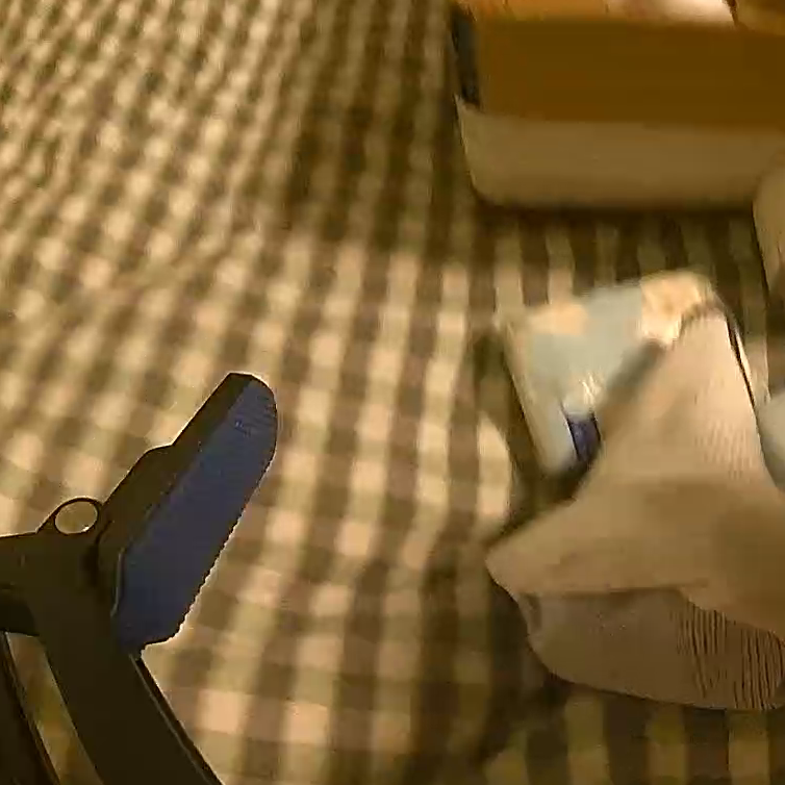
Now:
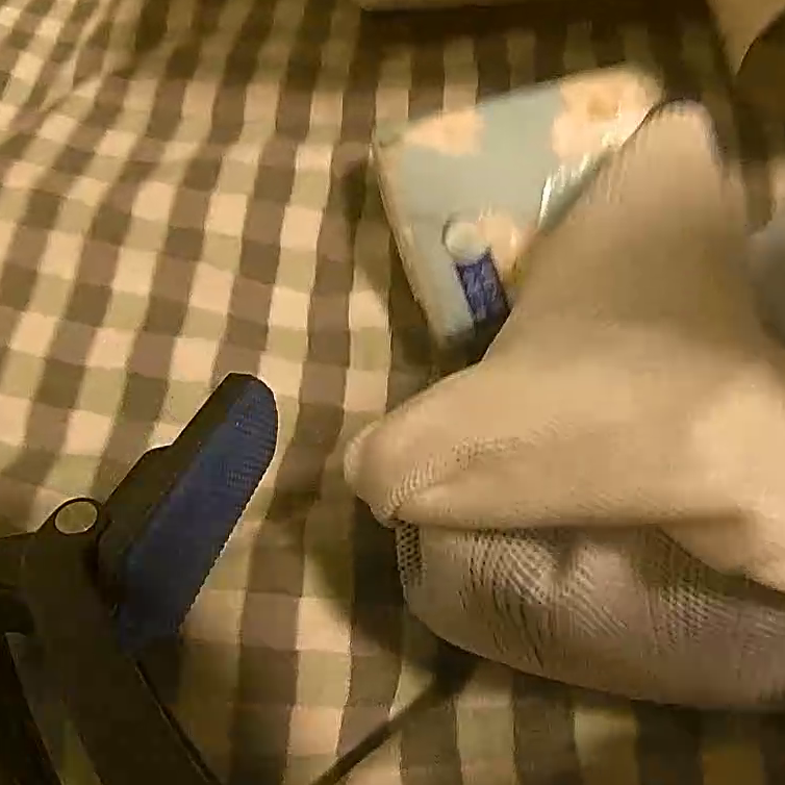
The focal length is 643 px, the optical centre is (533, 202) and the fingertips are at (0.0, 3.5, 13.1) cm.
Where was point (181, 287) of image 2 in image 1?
[353, 420]
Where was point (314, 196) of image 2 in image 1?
[451, 354]
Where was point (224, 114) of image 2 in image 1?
[372, 277]
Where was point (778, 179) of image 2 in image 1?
out of view
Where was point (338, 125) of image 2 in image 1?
[467, 297]
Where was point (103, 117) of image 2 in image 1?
[269, 268]
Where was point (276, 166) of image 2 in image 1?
[420, 328]
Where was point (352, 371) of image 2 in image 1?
[481, 486]
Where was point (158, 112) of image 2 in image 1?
[317, 270]
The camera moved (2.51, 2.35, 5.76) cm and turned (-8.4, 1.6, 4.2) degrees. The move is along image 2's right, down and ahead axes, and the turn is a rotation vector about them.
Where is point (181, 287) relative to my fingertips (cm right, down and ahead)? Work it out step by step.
In image 1: (353, 420)
Lens distortion: too large to triangulate
Estimated depth ≈ 13.1 cm
Right of the camera ≈ -8.1 cm
Down from the camera ≈ 2.0 cm
Offset = (right, down, depth) - fingertips = (-8.1, 2.0, 13.1) - (0.0, 3.5, 13.1) = (-8.1, -1.5, 0.0) cm
Would the fingertips close on that exact spot? no
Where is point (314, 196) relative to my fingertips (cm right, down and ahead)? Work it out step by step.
In image 1: (451, 354)
Lens distortion: small
Without the rotation = (451, 354) rotated by (8.4, -1.6, -4.2) degrees = (443, 264)
Disparity in x = 443 - 314 = 129 px
Pixels from centre = 443 - 533 = -90 px
Depth = (focal length * move right - pixels from centre * move ahead) / disparity = (643 * 2.51 - (-90) * 5.76) / 129 = (1613.93 - (-518.4)) / 129 = 2132.33 / 129 = 16.5 cm
Right of the camera ≈ -5.8 cm
Down from the camera ≈ -0.2 cm
Offset = (right, down, depth) - fingertips = (-5.8, -0.2, 16.5) - (0.0, 3.5, 13.1) = (-5.8, -3.7, 3.4) cm
Would the fingertips close on that exact spot? no
